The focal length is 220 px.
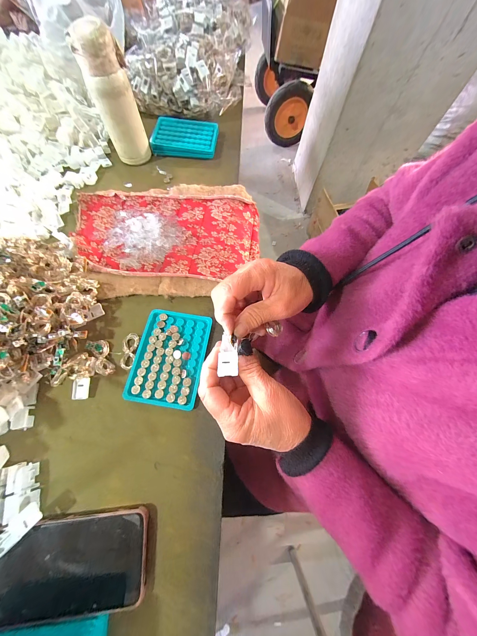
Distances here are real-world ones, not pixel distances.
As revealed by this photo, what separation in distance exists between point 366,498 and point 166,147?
2.062ft

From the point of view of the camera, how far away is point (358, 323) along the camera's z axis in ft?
0.852

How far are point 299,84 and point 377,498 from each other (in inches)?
73.74

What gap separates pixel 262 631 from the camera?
2.288 ft

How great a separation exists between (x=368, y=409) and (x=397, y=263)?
0.152 m

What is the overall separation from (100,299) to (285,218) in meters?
1.247

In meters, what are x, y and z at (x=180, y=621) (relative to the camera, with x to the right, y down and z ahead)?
(-0.057, 0.299, 0.214)

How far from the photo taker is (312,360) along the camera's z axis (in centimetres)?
30.6

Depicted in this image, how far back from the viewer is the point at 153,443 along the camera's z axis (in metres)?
0.270

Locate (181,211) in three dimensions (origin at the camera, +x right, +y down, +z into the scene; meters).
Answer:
(-0.105, -0.197, 0.401)

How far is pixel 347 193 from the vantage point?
3.956 feet

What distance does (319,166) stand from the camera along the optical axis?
1051mm

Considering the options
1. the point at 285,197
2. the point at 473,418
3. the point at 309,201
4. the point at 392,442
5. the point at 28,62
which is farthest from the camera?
the point at 285,197

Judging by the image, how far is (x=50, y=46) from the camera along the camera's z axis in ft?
1.330

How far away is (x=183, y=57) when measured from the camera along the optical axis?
0.435 metres

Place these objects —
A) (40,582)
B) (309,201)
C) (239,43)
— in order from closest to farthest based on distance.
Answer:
(40,582)
(239,43)
(309,201)

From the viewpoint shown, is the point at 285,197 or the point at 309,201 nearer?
the point at 309,201

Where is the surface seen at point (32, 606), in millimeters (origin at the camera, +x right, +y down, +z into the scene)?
(-212, 297, 224)

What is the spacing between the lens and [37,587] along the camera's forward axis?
0.240 meters

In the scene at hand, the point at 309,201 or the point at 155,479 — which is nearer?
the point at 155,479

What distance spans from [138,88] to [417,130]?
3.654 ft

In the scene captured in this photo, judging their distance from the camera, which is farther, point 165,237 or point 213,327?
point 165,237

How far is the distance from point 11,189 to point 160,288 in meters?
0.336
